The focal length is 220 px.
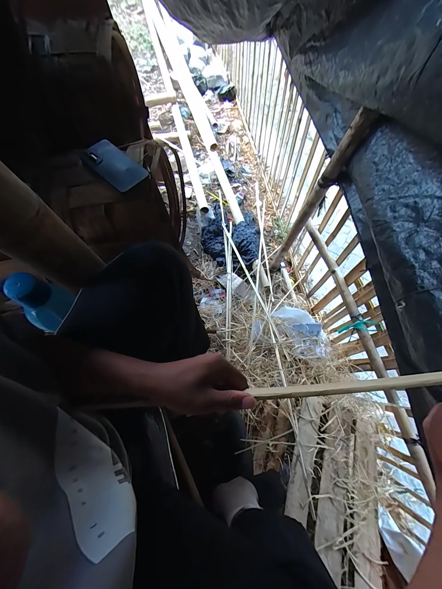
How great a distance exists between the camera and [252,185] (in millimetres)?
1972

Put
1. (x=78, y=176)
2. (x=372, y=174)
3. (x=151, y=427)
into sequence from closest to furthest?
(x=78, y=176) < (x=151, y=427) < (x=372, y=174)

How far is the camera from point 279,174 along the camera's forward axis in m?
1.813

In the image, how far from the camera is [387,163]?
595 millimetres

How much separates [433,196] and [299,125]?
1.091 meters

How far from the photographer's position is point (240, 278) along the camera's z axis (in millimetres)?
1426

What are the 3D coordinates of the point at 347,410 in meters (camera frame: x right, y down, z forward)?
(0.496, 0.457, 0.872)

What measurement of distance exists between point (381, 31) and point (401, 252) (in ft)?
1.445

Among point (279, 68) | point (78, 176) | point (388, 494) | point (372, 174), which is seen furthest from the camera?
point (279, 68)

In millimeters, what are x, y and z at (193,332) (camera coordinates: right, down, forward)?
(-64, 88, 516)

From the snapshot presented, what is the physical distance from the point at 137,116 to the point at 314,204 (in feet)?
2.991

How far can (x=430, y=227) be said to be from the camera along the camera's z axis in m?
0.466

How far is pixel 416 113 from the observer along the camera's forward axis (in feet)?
1.234

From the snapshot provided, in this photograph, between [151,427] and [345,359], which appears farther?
[345,359]

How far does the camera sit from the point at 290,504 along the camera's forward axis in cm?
71.0

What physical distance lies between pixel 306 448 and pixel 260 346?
50.3 cm

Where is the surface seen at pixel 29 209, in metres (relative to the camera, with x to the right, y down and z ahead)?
(-0.224, -0.099, 0.260)

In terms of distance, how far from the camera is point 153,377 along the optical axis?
274 mm

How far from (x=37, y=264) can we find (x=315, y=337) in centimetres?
119.9

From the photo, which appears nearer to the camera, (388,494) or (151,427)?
(151,427)

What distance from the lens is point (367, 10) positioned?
20.73 inches

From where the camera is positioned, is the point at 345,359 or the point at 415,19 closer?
the point at 415,19

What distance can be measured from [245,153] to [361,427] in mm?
2385
